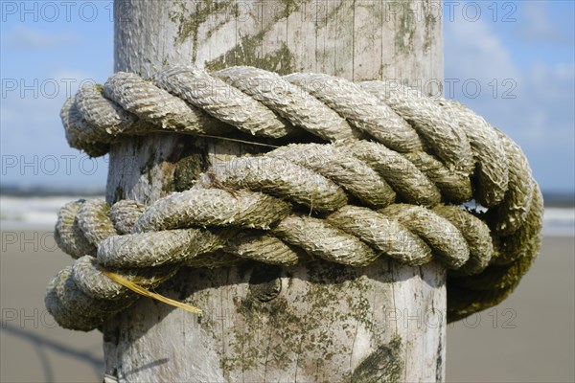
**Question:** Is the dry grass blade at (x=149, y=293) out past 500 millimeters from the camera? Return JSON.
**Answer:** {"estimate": true}

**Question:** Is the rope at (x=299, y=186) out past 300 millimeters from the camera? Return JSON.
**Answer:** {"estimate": true}

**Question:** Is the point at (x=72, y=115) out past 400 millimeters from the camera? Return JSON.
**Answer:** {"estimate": true}

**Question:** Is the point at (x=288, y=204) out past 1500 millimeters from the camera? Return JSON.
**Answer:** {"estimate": false}

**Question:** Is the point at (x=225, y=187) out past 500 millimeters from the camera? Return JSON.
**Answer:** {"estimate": true}

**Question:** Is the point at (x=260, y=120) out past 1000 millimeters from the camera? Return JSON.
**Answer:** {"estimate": false}

